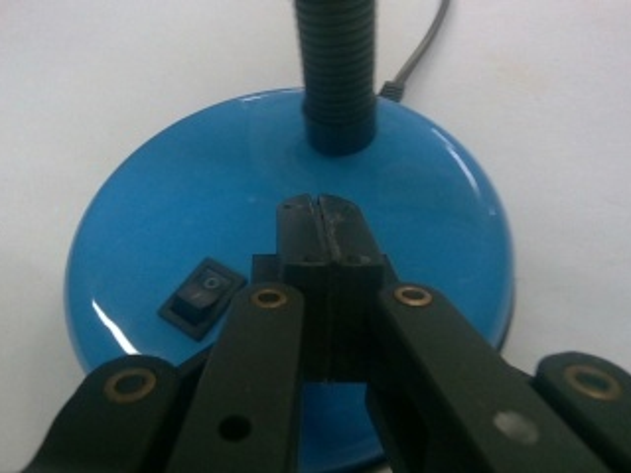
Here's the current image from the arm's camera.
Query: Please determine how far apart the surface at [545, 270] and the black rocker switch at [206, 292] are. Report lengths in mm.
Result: I'd say 104 mm.
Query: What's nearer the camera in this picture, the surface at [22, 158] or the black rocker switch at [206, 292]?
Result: Closer: the black rocker switch at [206, 292]
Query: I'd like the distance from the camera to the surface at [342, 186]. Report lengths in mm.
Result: Maybe 132 mm.
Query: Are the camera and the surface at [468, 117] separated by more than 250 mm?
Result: no
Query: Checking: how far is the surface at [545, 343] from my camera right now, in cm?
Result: I'd say 12 cm.
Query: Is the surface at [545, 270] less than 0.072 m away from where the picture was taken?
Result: no
